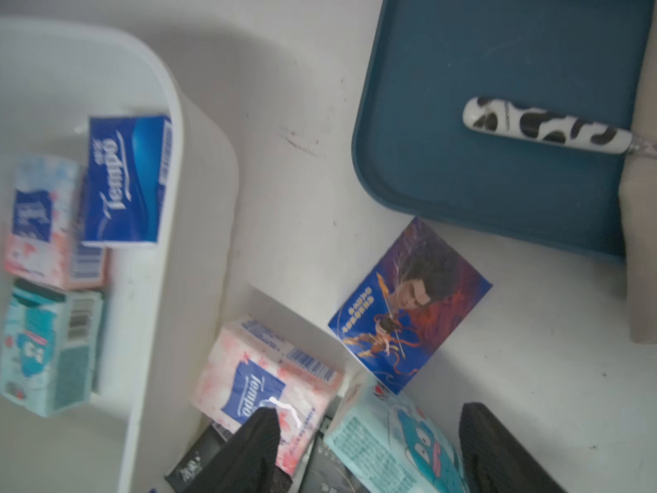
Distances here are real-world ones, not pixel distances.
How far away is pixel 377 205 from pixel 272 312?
3.51 inches

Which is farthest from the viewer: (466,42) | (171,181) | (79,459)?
(79,459)

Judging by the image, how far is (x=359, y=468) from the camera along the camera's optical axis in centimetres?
12.4

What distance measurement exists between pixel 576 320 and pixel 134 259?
0.267 m

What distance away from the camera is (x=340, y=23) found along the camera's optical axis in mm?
166

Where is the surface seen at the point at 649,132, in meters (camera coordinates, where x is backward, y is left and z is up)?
(-0.115, -0.142, 0.047)

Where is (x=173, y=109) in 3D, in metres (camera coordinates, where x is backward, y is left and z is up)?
(-0.118, 0.063, 0.052)

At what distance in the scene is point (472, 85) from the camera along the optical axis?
0.147 m

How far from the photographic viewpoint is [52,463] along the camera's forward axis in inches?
7.08

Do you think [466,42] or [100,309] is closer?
[466,42]

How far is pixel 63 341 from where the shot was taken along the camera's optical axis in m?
0.178

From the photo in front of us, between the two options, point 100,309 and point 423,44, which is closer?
point 423,44

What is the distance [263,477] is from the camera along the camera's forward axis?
81 millimetres

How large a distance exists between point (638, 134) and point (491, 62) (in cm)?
7.3

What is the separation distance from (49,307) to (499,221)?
0.868 ft

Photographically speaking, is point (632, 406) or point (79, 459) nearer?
point (632, 406)

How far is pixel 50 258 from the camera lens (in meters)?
0.174

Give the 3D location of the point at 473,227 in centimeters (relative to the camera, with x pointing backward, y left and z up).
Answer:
(-14.0, -7.6, 0.9)

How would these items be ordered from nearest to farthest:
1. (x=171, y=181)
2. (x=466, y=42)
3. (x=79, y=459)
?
(x=171, y=181) < (x=466, y=42) < (x=79, y=459)

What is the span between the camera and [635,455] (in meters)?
0.127

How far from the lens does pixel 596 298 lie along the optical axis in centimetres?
13.3

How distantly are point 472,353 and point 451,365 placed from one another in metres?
0.012

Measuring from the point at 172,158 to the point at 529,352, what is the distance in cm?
19.2
